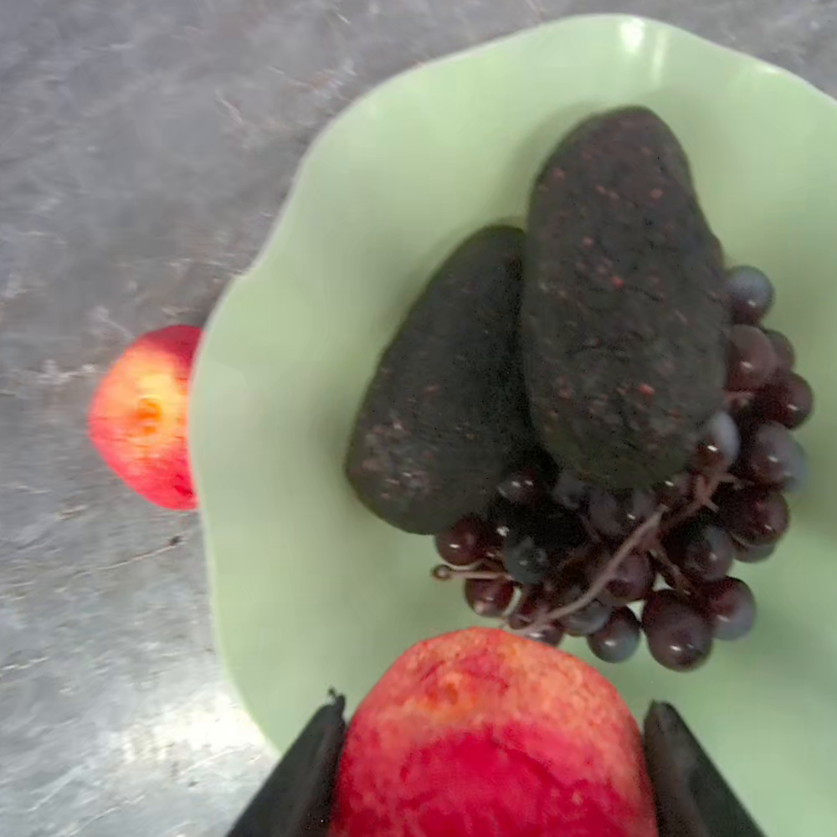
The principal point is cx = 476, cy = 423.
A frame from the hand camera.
### Give the dark avocado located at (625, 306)'s coordinates in the camera frame, in inches, with axes x right, y down, z forward.
(1.1, -0.8, 4.5)

